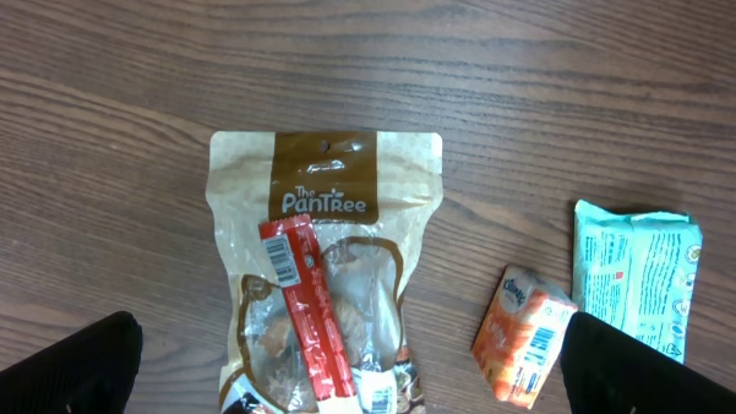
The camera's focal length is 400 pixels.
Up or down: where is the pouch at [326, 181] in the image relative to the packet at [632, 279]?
up
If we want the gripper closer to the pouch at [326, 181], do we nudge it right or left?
left
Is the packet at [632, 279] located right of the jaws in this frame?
yes
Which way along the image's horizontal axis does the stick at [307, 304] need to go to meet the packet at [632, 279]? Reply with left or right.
right
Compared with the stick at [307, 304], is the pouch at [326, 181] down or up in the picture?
up
